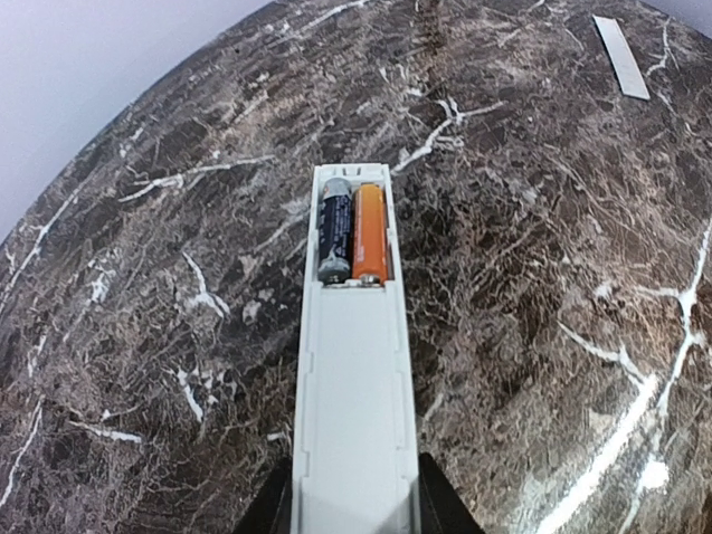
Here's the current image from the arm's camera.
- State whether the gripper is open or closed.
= The gripper is closed on a white object.
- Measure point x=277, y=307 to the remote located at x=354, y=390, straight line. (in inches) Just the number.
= 6.3
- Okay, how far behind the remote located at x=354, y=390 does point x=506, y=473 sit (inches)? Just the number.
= 3.3
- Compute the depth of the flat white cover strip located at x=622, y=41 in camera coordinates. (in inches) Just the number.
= 11.6
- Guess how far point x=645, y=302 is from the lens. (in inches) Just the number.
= 7.6
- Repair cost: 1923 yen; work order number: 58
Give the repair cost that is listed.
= 1923 yen
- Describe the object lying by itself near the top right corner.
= a flat white strip
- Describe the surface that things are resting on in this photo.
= brown marbled surface with white veins
